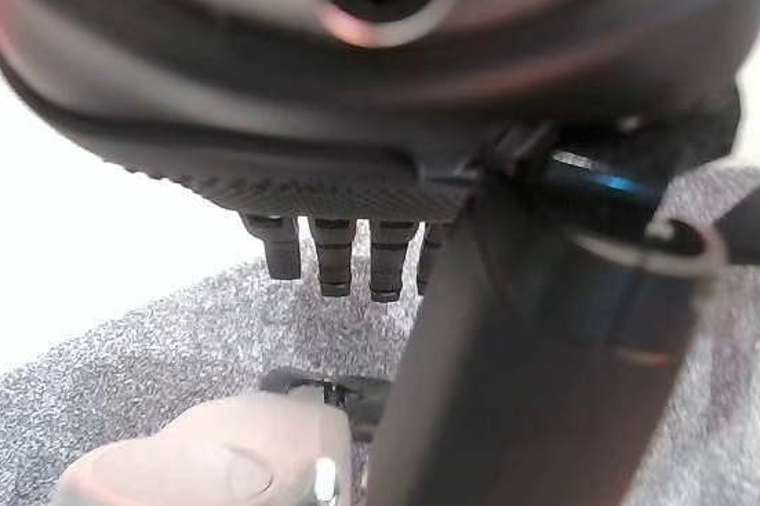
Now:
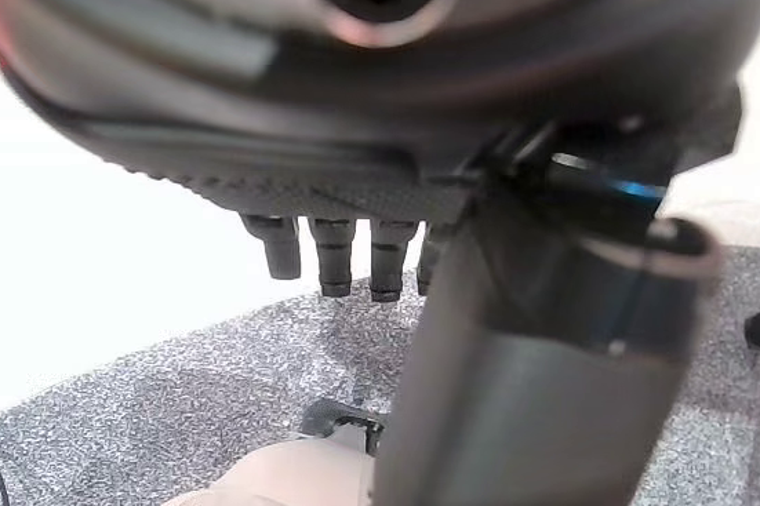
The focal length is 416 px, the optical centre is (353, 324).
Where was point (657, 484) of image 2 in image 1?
hidden
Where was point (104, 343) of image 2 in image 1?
[33, 335]
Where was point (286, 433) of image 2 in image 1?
hidden
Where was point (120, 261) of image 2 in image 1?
[42, 245]
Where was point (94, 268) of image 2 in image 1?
[14, 255]
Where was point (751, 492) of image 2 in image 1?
[718, 410]
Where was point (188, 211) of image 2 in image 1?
[111, 186]
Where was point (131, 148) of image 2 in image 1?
on the gripper
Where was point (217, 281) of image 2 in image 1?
[151, 256]
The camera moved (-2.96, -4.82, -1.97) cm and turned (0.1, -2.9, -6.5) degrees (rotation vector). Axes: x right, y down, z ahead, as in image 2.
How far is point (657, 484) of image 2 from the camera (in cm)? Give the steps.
Match in image 1: hidden, so can't triangulate
Depth ~ 49.4 cm
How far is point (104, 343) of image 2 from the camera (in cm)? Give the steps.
Match in image 1: (33, 335)
Lens distortion: small
Without the rotation = (33, 335) rotated by (-0.1, 2.9, 6.5) degrees = (66, 301)
Disparity in y = 301 - 343 = -42 px
Pixels from centre = 301 - 324 = -23 px
Depth = (focal length * move down - pixels from centre * move ahead) / disparity = (416 * (-4.82) - (-23) * (-1.97)) / (-42) = (-2005.12 - 45.31) / (-42) = -2050.43 / (-42) = 48.8 cm
